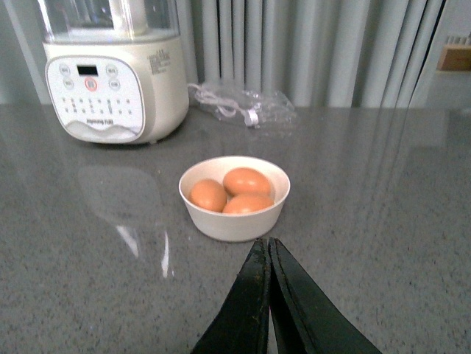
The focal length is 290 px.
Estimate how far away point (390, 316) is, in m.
0.229
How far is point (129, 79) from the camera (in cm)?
42.0
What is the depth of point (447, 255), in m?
0.285
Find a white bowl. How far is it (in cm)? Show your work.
Pixel: (231, 228)
Endpoints: (182, 198), (285, 198)
Size in the image = 285 - 182 = 103 px
Actual size ≈ 10.8 cm
Distance from the camera = focal length × actual size / size in the image = 290 × 10.8 / 103 = 30.4 cm
